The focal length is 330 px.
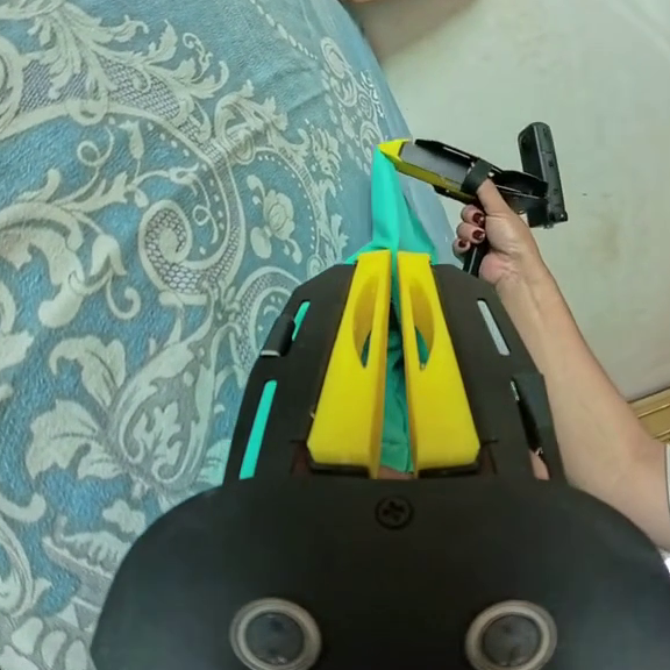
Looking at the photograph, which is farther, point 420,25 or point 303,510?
point 420,25

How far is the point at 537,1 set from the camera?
0.546 meters

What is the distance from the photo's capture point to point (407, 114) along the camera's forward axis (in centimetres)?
97.9

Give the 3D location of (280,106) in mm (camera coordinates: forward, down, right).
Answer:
(333, -270, -77)

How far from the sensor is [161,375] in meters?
0.177

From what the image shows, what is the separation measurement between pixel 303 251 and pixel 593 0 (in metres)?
1.338

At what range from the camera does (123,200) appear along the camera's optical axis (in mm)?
167

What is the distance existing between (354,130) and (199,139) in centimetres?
42.5

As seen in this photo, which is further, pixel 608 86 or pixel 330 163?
pixel 608 86

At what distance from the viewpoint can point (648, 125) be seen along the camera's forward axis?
690 mm

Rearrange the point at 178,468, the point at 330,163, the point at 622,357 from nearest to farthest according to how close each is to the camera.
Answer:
the point at 178,468, the point at 330,163, the point at 622,357

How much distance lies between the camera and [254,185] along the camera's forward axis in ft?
0.914

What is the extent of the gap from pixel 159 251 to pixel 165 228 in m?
0.017

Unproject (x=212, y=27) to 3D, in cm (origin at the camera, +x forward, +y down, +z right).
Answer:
(23.3, -30.5, -14.9)

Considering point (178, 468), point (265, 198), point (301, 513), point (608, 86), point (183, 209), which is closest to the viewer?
point (301, 513)

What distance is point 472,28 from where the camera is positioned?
2.268ft

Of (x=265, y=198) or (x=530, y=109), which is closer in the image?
(x=265, y=198)

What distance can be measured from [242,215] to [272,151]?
0.107 meters

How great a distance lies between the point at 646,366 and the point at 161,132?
2.809 m

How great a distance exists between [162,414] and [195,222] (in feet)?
0.423

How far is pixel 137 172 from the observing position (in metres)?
0.175

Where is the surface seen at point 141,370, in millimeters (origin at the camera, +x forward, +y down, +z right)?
(167, 23, -106)

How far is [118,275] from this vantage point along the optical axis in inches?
6.34
